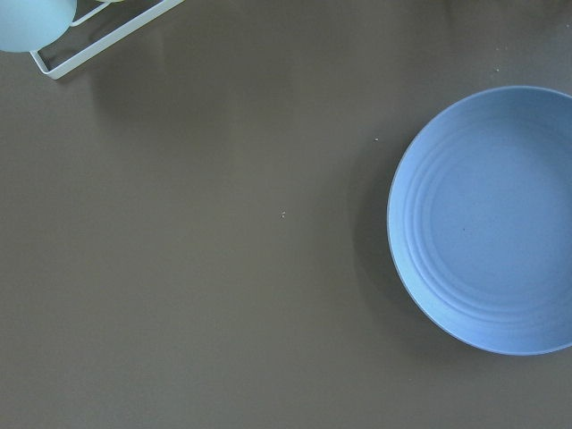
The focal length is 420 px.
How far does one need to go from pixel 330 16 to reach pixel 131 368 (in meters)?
0.368

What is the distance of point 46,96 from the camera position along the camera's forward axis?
38.0 centimetres

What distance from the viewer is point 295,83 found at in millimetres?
379

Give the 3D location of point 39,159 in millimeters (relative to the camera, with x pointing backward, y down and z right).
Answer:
(-379, -53, -225)

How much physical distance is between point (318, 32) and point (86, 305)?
12.84 inches

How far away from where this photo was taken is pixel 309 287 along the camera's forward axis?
0.377 metres

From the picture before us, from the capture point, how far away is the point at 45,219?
1.242 feet

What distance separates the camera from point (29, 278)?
0.378 meters

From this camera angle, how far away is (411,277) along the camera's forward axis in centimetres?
36.5

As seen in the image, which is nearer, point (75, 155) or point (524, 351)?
point (524, 351)

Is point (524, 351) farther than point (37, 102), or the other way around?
point (37, 102)

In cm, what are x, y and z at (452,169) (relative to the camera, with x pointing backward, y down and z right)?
(-37.4, -4.3, 15.0)

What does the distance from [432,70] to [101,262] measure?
348 millimetres

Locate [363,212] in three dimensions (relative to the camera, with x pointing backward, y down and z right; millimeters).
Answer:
(-378, -4, 70)

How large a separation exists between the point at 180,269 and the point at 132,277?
0.044m

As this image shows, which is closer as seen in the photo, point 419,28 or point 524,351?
point 524,351

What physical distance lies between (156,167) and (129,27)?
5.08 inches

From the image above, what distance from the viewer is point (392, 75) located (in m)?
0.379

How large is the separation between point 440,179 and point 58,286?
0.359 m

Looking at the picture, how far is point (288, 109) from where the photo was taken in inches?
14.92

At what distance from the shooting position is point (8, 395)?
37.6 cm
